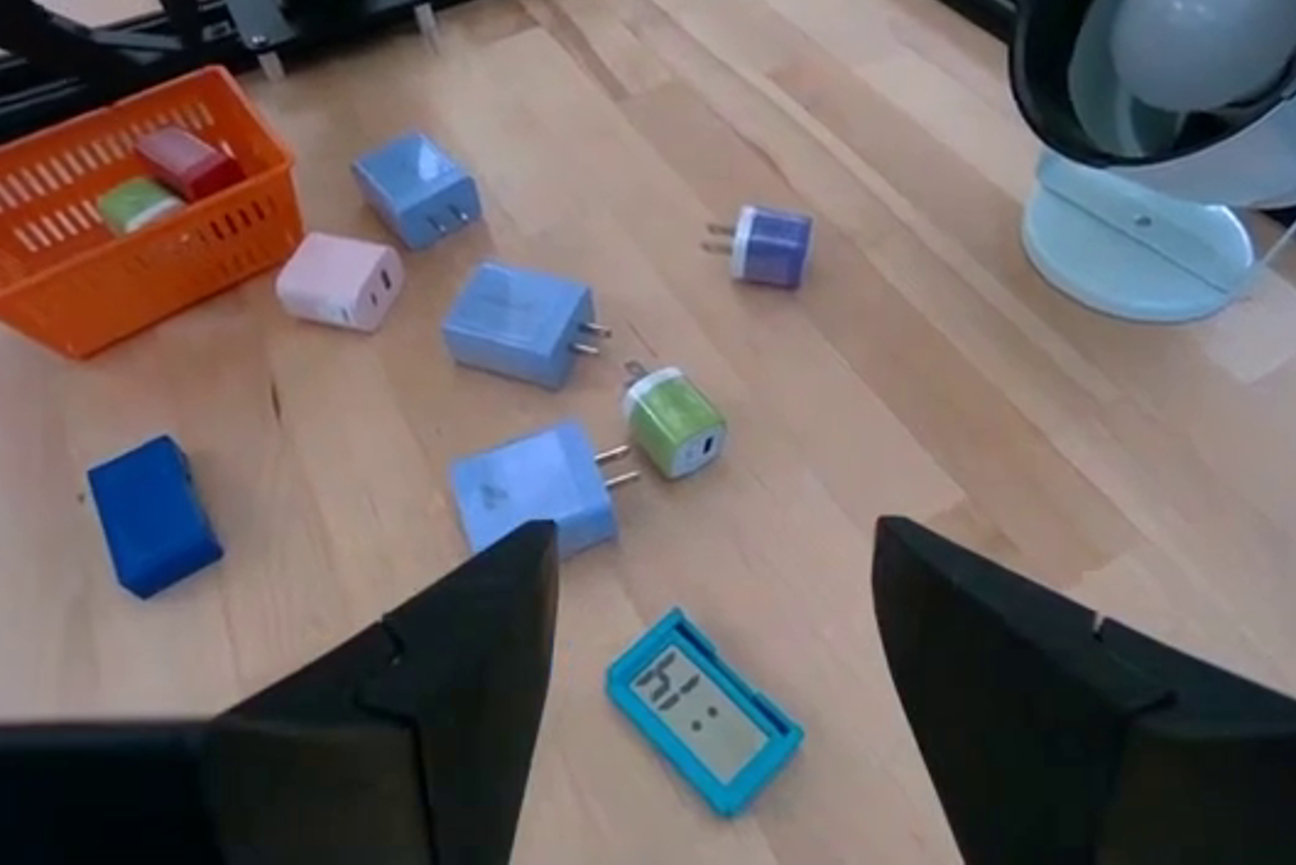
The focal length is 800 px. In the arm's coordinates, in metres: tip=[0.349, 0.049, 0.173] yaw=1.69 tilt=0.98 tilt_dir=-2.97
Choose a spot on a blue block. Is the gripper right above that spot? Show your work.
Blue block: at (158, 532)
Going straight down, the gripper lands at: (725, 797)
Error right in the picture ≈ -0.218 m
Error up in the picture ≈ 0.097 m
Picture right, in the arm's axes = (cos(yaw), sin(yaw)) = (cos(1.69), sin(1.69)) = (-0.119, 0.993)
Picture up, in the arm's axes = (-sin(yaw), cos(yaw)) = (-0.993, -0.119)
Move = error right × picture right + error up × picture up = -0.218 × (-0.119, 0.993) + 0.097 × (-0.993, -0.119) = (-0.070, -0.228) m
Goal = tip + move = (0.349, 0.049) + (-0.070, -0.228) = (0.279, -0.179) m
Length of the move = √((-0.070)² + (-0.228)²) = 0.239 m
Lined up (within 0.02 m)? 0.239 ≥ 0.02, so no
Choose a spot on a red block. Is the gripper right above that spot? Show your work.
Red block: at (192, 165)
Going straight down, the gripper lands at: (725, 797)
Error right in the picture ≈ -0.250 m
Error up in the picture ≈ 0.286 m
Picture right, in the arm's axes = (cos(yaw), sin(yaw)) = (cos(1.69), sin(1.69)) = (-0.119, 0.993)
Picture up, in the arm's axes = (-sin(yaw), cos(yaw)) = (-0.993, -0.119)
Move = error right × picture right + error up × picture up = -0.250 × (-0.119, 0.993) + 0.286 × (-0.993, -0.119) = (-0.254, -0.282) m
Goal = tip + move = (0.349, 0.049) + (-0.254, -0.282) = (0.095, -0.233) m
Length of the move = √((-0.254)² + (-0.282)²) = 0.380 m
Lined up (within 0.02 m)? 0.380 ≥ 0.02, so no
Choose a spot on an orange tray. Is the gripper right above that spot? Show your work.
Orange tray: at (77, 285)
Going straight down, the gripper lands at: (725, 797)
Error right in the picture ≈ -0.278 m
Error up in the picture ≈ 0.205 m
Picture right, in the arm's axes = (cos(yaw), sin(yaw)) = (cos(1.69), sin(1.69)) = (-0.119, 0.993)
Picture up, in the arm's axes = (-sin(yaw), cos(yaw)) = (-0.993, -0.119)
Move = error right × picture right + error up × picture up = -0.278 × (-0.119, 0.993) + 0.205 × (-0.993, -0.119) = (-0.170, -0.300) m
Goal = tip + move = (0.349, 0.049) + (-0.170, -0.300) = (0.179, -0.251) m
Length of the move = √((-0.170)² + (-0.300)²) = 0.345 m
Lined up (within 0.02 m)? 0.345 ≥ 0.02, so no
